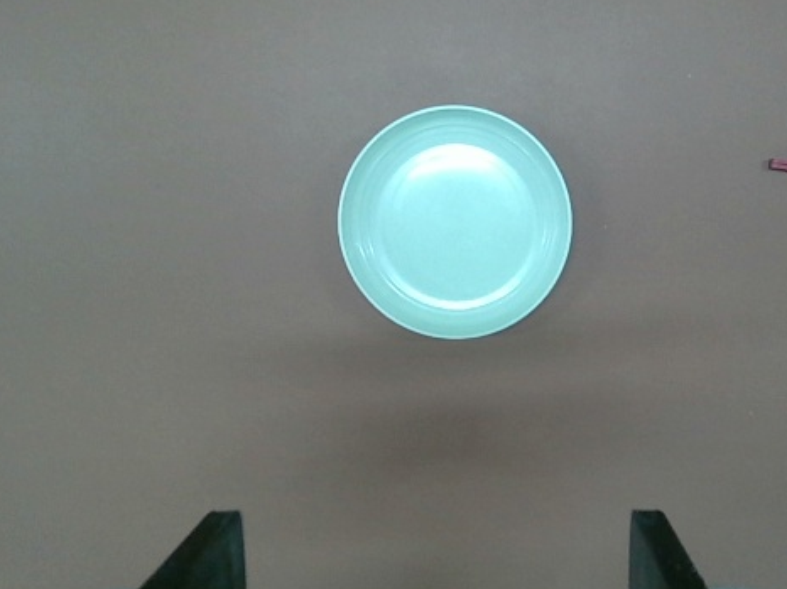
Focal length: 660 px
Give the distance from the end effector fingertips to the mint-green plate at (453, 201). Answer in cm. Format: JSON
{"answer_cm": 42.6}
